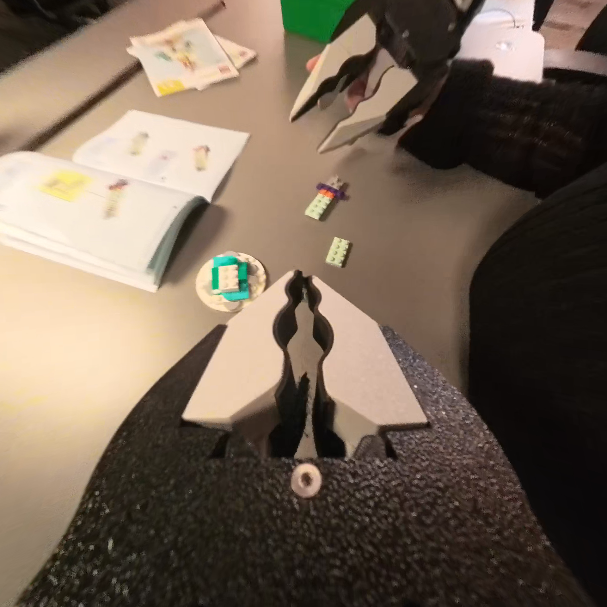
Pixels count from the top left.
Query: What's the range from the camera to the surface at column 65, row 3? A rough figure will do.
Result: Around 134cm.
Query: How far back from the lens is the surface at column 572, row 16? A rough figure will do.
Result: Around 228cm.
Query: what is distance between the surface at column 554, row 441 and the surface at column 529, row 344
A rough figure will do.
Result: Around 6cm.
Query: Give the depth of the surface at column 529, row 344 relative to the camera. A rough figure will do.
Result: Around 17cm.
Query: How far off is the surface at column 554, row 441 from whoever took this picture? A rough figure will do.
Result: Around 15cm.
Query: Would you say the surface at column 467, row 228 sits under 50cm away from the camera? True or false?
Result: True.
